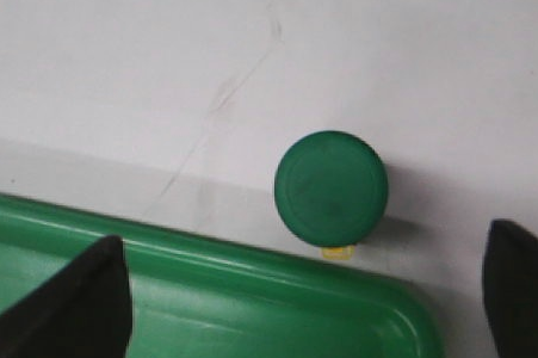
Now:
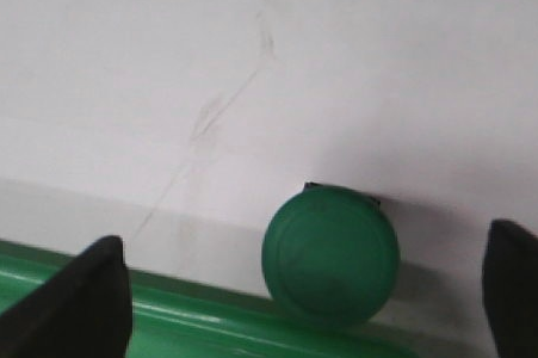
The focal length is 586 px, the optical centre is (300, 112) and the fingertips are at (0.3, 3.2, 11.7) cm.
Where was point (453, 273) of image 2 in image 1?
[441, 229]
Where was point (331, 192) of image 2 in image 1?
[331, 134]
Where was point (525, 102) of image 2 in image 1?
[501, 79]
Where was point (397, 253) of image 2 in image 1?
[387, 187]
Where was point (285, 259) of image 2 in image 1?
[293, 189]
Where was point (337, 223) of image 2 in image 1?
[336, 159]
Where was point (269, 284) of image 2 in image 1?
[280, 211]
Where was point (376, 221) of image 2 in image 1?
[369, 158]
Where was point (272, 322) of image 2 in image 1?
[281, 265]
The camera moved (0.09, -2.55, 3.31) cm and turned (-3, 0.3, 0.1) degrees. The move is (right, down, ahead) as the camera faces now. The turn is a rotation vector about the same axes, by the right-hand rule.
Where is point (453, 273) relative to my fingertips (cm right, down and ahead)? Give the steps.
Match in image 1: (441, 229)
Lens distortion: small
Corrected for the turn = (441, 229) rotated by (3, -0.3, -0.1) degrees = (437, 197)
Parallax in y = 197 - 273 = -76 px
Pixels from centre = 197 - 112 = 85 px
Depth = (focal length * move down - pixels from centre * move ahead) / parallax = (586 * (-2.55) - 85 * 3.31) / (-76) = (-1494.3 - 281.35) / (-76) = -1775.65 / (-76) = 23.4 cm
Right of the camera = (x - centre x) * depth / focal length = (453 - 300) * 23.4 / 586 = 6.1 cm
Down from the camera = (y - centre y) * depth / focal length = (273 - 112) * 23.4 / 586 = 6.4 cm
Offset = (right, down, depth) - fingertips = (6.1, 6.4, 23.4) - (0.3, 3.2, 11.7) = (5.8, 3.2, 11.7) cm
Between the fingers? no
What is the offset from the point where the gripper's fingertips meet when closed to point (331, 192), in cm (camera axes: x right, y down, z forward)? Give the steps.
Match in image 1: (331, 134)
Lens distortion: small
Corrected for the turn = (331, 134) rotated by (3, -0.3, -0.1) degrees = (328, 103)
Parallax in y = 103 - 192 = -89 px
Pixels from centre = 103 - 112 = -9 px
Depth = (focal length * move down - pixels from centre * move ahead) / parallax = (586 * (-2.55) - (-9) * 3.31) / (-89) = (-1494.3 - (-29.79)) / (-89) = -1464.51 / (-89) = 16.5 cm
Right of the camera = (x - centre x) * depth / focal length = (331 - 300) * 16.5 / 586 = 0.9 cm
Down from the camera = (y - centre y) * depth / focal length = (192 - 112) * 16.5 / 586 = 2.3 cm
Offset = (right, down, depth) - fingertips = (0.9, 2.3, 16.5) - (0.3, 3.2, 11.7) = (0.6, -0.9, 4.8) cm
Between the fingers? no
